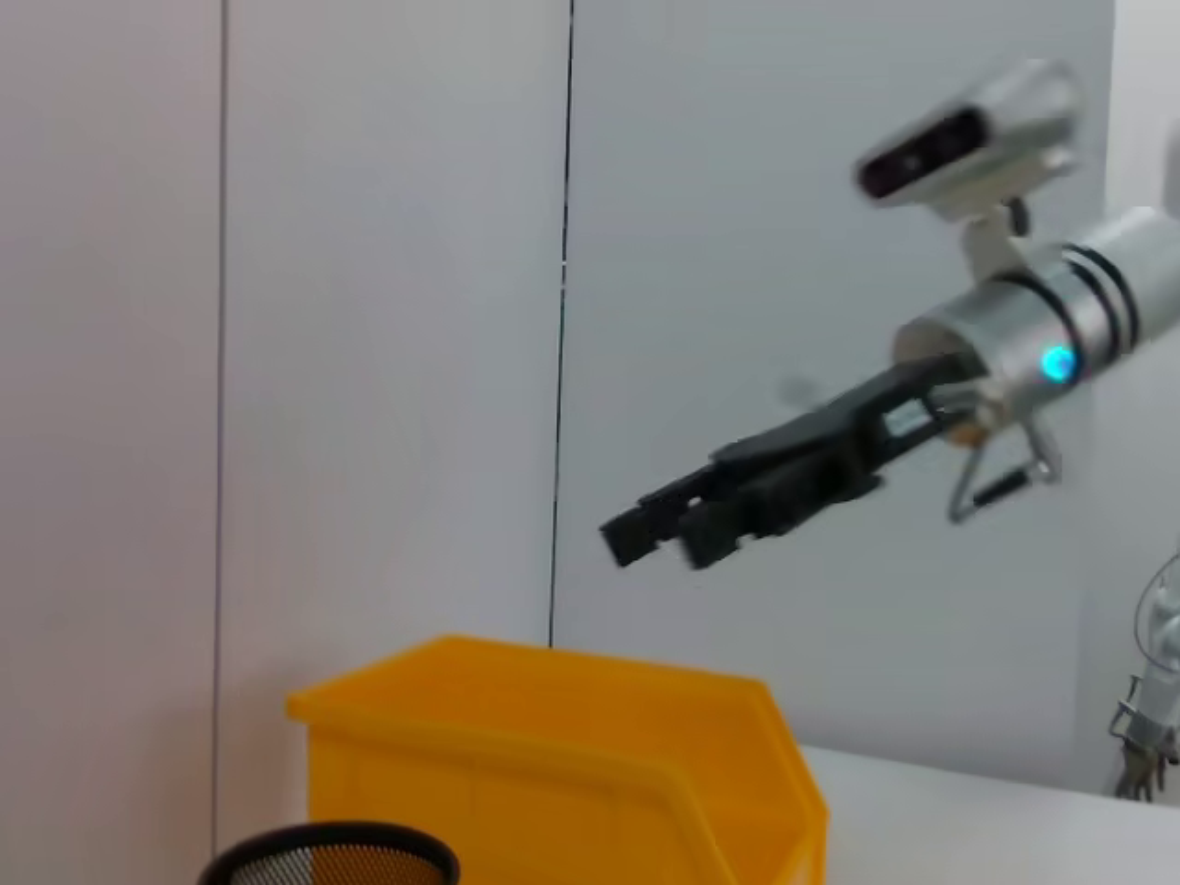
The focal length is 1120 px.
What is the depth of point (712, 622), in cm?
89.4
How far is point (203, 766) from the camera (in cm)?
56.4
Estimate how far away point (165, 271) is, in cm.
52.1
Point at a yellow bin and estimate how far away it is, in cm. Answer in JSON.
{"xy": [559, 766], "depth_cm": 44.7}
